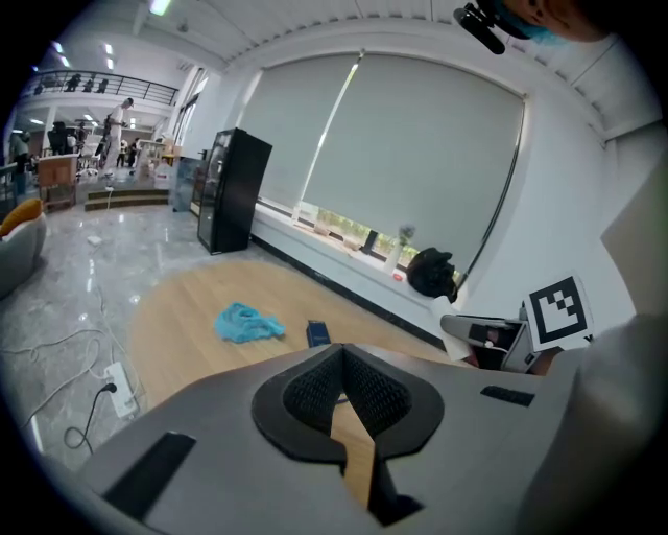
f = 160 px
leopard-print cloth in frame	no
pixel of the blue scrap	(248,325)
